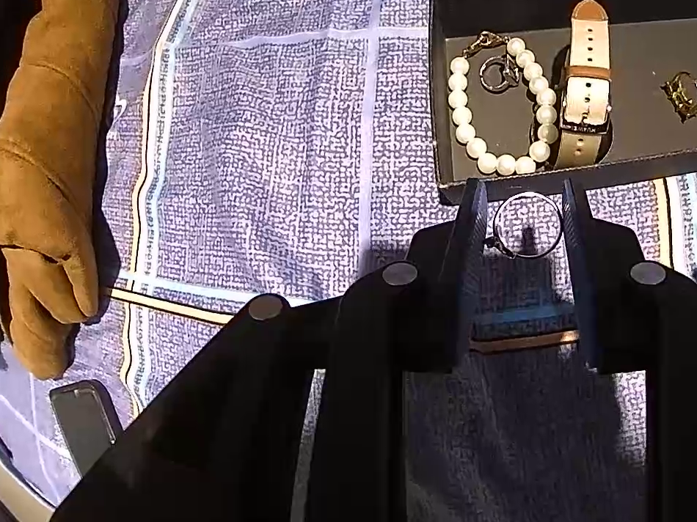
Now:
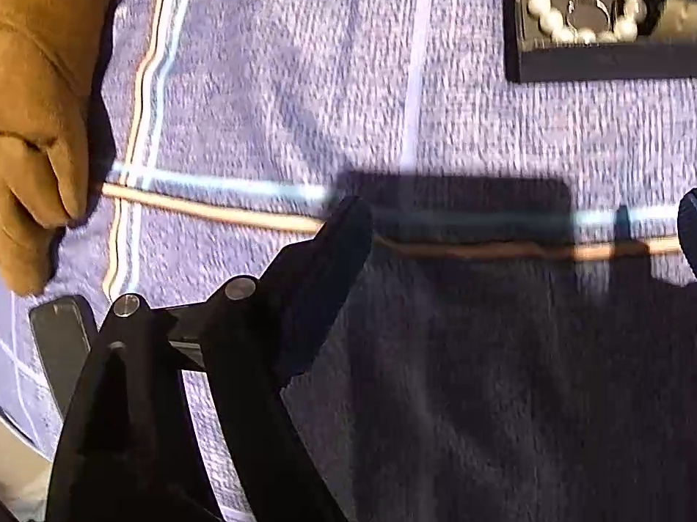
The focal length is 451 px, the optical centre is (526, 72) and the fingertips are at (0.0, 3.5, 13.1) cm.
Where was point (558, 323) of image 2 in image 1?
[494, 403]
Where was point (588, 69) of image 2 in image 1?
[505, 193]
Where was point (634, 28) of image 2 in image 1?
[546, 151]
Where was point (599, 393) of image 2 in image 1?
[535, 457]
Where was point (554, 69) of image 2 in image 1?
[480, 192]
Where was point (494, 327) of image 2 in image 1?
[443, 407]
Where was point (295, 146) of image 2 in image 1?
[271, 264]
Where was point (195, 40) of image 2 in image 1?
[179, 168]
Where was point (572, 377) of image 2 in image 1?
[510, 446]
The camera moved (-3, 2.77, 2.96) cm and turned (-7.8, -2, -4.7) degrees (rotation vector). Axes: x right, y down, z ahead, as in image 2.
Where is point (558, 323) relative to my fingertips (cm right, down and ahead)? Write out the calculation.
Same point in image 1: (494, 403)
Lens distortion: too large to triangulate
Depth by eye: about 14.9 cm
Right of the camera: about 1.2 cm
Down from the camera: about 9.4 cm
Offset = (right, down, depth) - fingertips = (1.2, 9.4, 14.9) - (0.0, 3.5, 13.1) = (1.2, 5.9, 1.8) cm
Between the fingers? no
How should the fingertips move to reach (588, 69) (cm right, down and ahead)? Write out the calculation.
Same point in image 1: (505, 193)
Lens distortion: small
Without the rotation = (505, 193) rotated by (7.8, 2, 4.7) degrees = (514, 128)
Shift in x = 514 - 588 = -74 px
Pixels from centre = 514 - 526 = -12 px
Depth = (focal length * move right - pixels from centre * move ahead) / shift = (451 * (-3) - (-12) * 2.96) / (-74) = (-1353 - (-35.52)) / (-74) = -1317.48 / (-74) = 17.8 cm
Right of the camera = (x - centre x) * depth / focal length = (588 - 526) * 17.8 / 451 = 2.4 cm
Down from the camera = (y - centre y) * depth / focal length = (69 - 72) * 17.8 / 451 = -0.1 cm
Offset = (right, down, depth) - fingertips = (2.4, -0.1, 17.8) - (0.0, 3.5, 13.1) = (2.4, -3.6, 4.7) cm
Between the fingers? no
